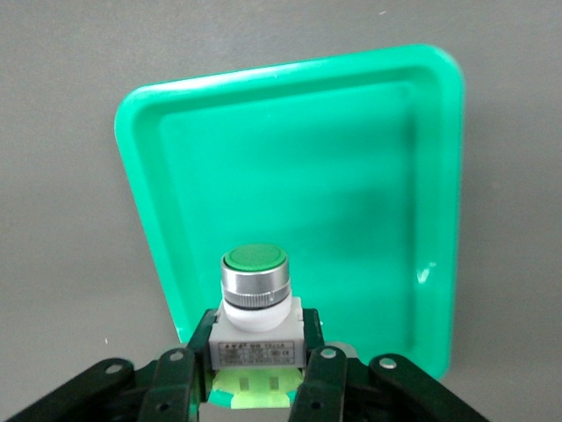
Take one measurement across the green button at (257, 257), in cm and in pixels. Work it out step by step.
True size ~ 2.6 cm
Edge pixels: (225, 257), (285, 257)
Size in pixels = 285 - 225 = 60 px
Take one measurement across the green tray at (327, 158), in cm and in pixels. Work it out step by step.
True size ~ 26.6 cm
Edge pixels: (135, 200), (457, 212)
Size in pixels = sqrt((457 - 135)**2 + (212 - 200)**2) = 322 px
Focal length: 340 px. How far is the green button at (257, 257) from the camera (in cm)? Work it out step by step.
Distance = focal length * true size / size in pixels = 340 * 2.6 / 60 = 14.7 cm
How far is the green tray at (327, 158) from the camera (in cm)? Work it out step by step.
Distance = focal length * true size / size in pixels = 340 * 26.6 / 322 = 28.1 cm
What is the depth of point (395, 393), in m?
0.10
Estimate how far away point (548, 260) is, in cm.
32.6
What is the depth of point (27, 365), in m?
0.39
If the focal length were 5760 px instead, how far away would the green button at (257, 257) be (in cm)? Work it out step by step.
Distance = focal length * true size / size in pixels = 5760 * 2.6 / 60 = 249.6 cm
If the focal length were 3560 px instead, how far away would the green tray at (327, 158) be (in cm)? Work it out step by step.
Distance = focal length * true size / size in pixels = 3560 * 26.6 / 322 = 294.1 cm
